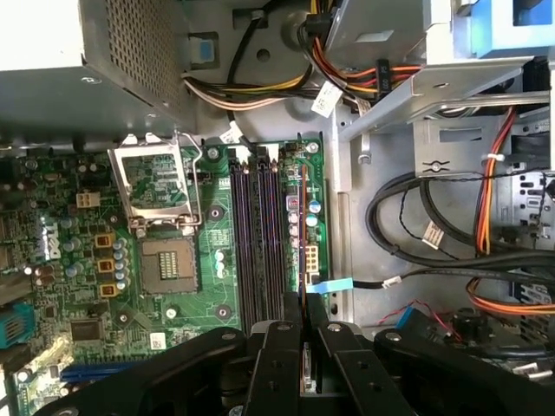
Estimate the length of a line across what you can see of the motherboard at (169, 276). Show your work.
Real size ≈ 22.1 cm
Opposite edges: (30, 285), (326, 267)
Apparent size = √((326 − 30)² + (285 − 267)²) = 297 px
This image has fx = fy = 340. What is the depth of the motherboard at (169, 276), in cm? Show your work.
Depth = focal length × real size / apparent size = 340 × 22.1 / 297 = 25.3 cm
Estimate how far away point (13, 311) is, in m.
0.240
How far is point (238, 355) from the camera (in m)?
0.106
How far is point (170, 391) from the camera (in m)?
0.089
